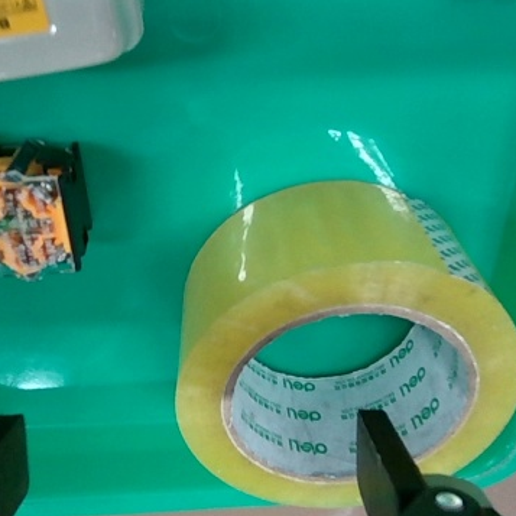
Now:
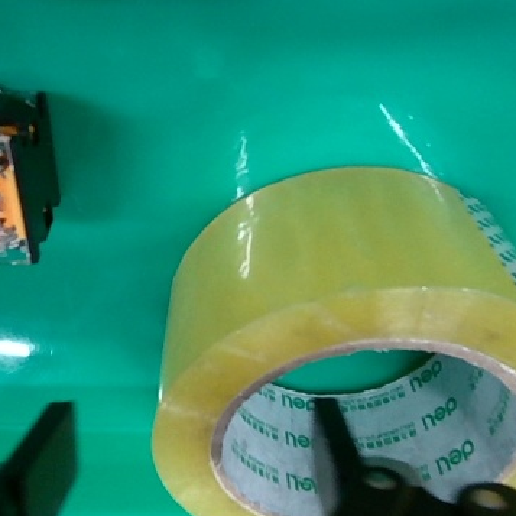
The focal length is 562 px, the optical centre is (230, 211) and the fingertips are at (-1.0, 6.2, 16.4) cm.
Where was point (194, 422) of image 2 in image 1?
[207, 386]
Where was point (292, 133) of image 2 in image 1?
[270, 158]
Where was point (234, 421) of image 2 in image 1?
[241, 392]
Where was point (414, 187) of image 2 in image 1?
[365, 192]
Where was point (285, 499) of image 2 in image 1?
[288, 458]
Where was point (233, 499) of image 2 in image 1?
[244, 455]
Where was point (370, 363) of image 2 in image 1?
[354, 346]
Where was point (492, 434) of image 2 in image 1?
[450, 389]
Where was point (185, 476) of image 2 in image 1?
[204, 435]
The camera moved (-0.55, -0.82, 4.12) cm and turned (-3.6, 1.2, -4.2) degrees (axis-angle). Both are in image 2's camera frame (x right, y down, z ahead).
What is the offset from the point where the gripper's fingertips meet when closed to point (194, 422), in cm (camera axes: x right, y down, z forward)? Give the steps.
Match in image 1: (207, 386)
Lens distortion: small
Corrected for the turn = (207, 386) rotated by (3.6, -1.2, 4.2) degrees = (184, 346)
Parallax in y = 346 − 422 = -76 px
Pixels from centre = 346 − 211 = 135 px
Depth = (focal length × move down − pixels from centre × move ahead) / parallax = (562 × (-0.82) − 135 × 4.12) / (-76) = (-460.84 − 556.2) / (-76) = -1017.04 / (-76) = 13.4 cm
Right of the camera = (x − centre x) × depth / focal length = (194 − 230) × 13.4 / 562 = -0.9 cm
Down from the camera = (y − centre y) × depth / focal length = (422 − 211) × 13.4 / 562 = 5.0 cm
From the fingertips = (right, down, depth) − fingertips = (-0.9, 5.0, 13.4) − (-1.0, 6.2, 16.4) = (0.1, -1.2, -3.0) cm
Between the fingers? maybe
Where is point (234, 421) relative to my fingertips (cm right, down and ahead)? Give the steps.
Match in image 1: (241, 392)
Lens distortion: small
Corrected for the turn = (241, 392) rotated by (3.6, -1.2, 4.2) degrees = (217, 354)
Parallax in y = 354 − 421 = -67 px
Pixels from centre = 354 − 211 = 143 px
Depth = (focal length × move down − pixels from centre × move ahead) / parallax = (562 × (-0.82) − 143 × 4.12) / (-67) = (-460.84 − 589.16) / (-67) = -1050 / (-67) = 15.7 cm
Right of the camera = (x − centre x) × depth / focal length = (234 − 230) × 15.7 / 562 = 0.1 cm
Down from the camera = (y − centre y) × depth / focal length = (421 − 211) × 15.7 / 562 = 5.9 cm
From the fingertips = (right, down, depth) − fingertips = (0.1, 5.9, 15.7) − (-1.0, 6.2, 16.4) = (1.1, -0.3, -0.7) cm
Between the fingers? yes
